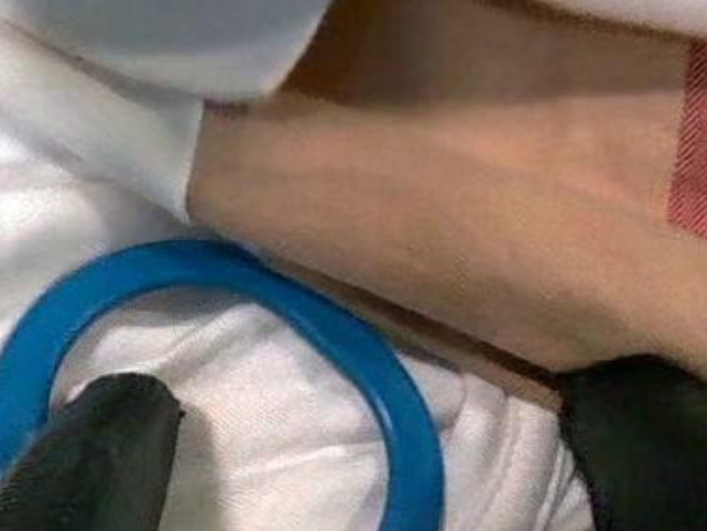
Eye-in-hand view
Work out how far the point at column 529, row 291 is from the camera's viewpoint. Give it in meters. 0.089 m
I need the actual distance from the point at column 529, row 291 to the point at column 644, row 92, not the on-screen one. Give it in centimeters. 2.8 cm
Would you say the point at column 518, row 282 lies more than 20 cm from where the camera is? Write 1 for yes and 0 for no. 0
